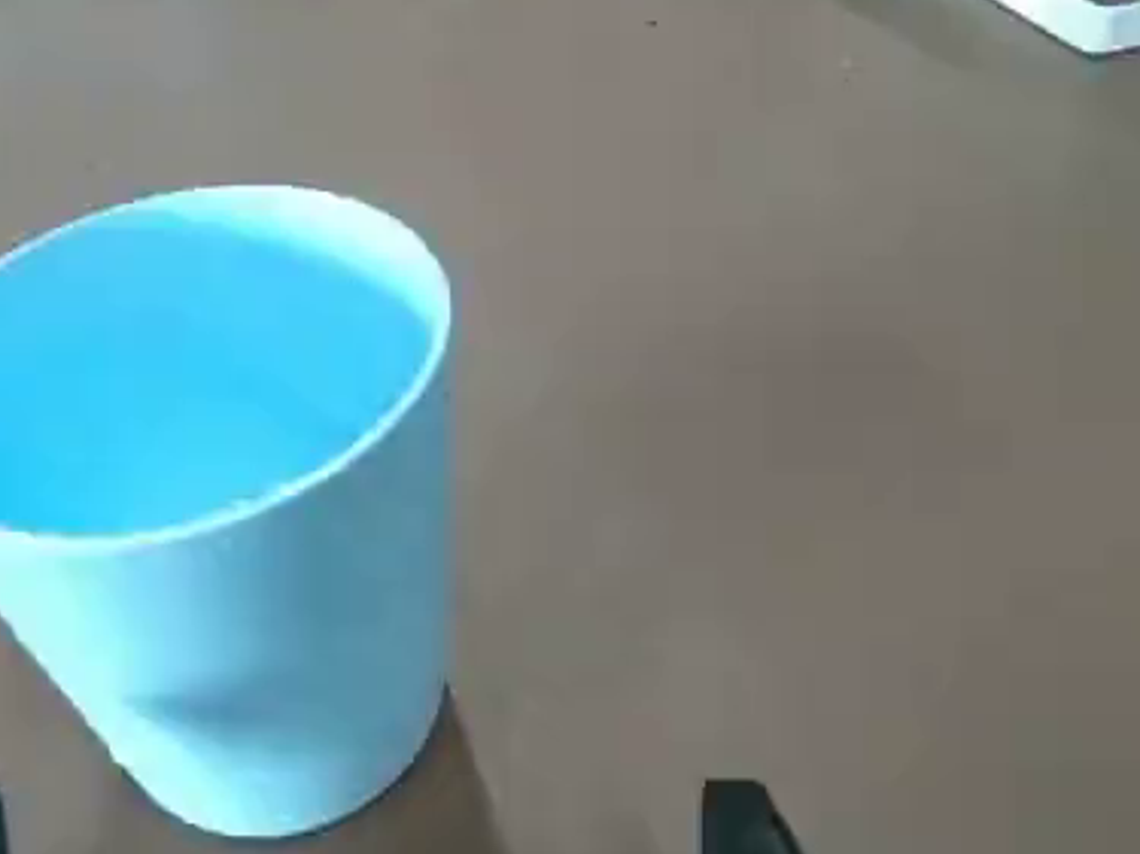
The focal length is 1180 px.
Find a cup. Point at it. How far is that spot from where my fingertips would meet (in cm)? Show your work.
Where the fingertips would meet: pixel (365, 791), depth ≈ 15.6 cm
Cup: pixel (165, 427), depth ≈ 19.7 cm
Forward = object depth - fingertip depth = 19.7 - 15.6 = 4.1 cm
Right of the fingertips ≈ -3.6 cm
Down from the fingertips ≈ -4.7 cm
Distance = √(forward² + right² + down²) = √(4.1² + (-3.6)² + (-4.7)²) = 7.2 cm
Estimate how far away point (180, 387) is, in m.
0.196
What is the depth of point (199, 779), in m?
0.175
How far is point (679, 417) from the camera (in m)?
0.255
